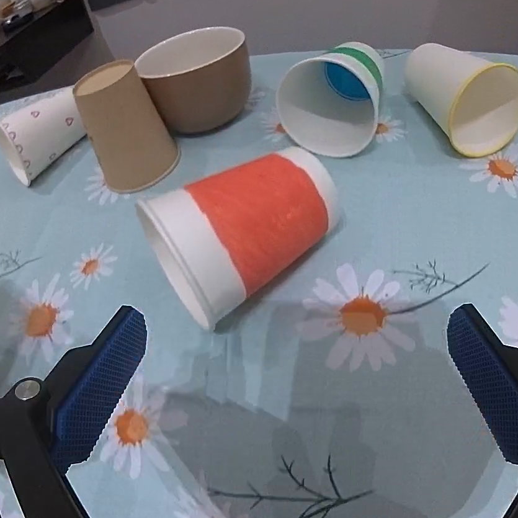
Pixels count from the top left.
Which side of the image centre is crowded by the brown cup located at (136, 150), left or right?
left
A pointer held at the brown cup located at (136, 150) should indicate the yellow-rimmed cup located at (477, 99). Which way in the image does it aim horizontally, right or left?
right
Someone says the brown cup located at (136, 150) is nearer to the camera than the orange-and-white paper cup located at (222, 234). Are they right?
no
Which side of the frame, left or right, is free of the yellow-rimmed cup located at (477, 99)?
left
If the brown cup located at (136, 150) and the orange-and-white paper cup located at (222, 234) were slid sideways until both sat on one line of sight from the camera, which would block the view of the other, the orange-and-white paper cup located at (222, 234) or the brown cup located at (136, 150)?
the orange-and-white paper cup
